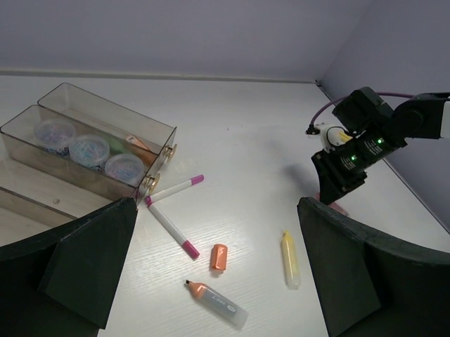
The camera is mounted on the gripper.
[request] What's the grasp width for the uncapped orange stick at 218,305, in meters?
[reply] approx. 0.025 m
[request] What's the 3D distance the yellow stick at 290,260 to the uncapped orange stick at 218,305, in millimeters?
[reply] approx. 154 mm
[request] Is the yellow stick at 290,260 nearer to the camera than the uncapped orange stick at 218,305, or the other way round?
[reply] the uncapped orange stick
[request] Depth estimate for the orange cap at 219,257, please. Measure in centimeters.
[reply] approx. 43.9 cm
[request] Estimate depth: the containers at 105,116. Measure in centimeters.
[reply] approx. 53.7 cm
